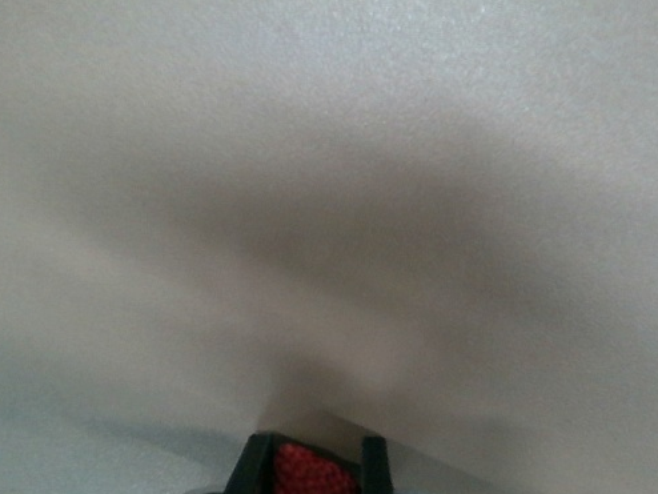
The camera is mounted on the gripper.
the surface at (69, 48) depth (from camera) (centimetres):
12.7
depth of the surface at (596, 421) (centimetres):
14.0
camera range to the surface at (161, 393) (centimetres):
15.1
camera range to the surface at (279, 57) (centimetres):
12.2
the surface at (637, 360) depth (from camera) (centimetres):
13.4
